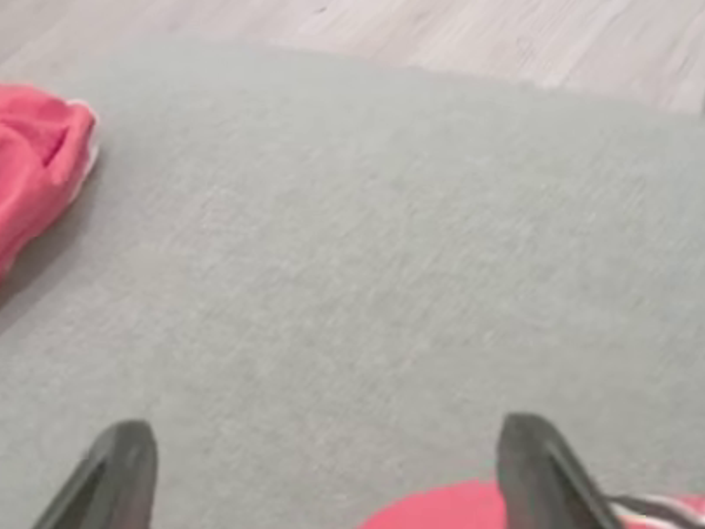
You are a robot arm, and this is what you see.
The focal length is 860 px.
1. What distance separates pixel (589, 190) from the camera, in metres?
The camera is 0.359 m from pixel (589, 190).
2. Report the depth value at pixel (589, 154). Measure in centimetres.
Somewhere near 37.8 cm.
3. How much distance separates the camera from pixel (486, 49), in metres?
Approximately 1.162 m.
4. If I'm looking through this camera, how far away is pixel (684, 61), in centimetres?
104.1 cm.
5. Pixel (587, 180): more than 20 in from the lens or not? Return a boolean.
false
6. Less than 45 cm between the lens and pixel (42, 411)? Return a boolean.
true
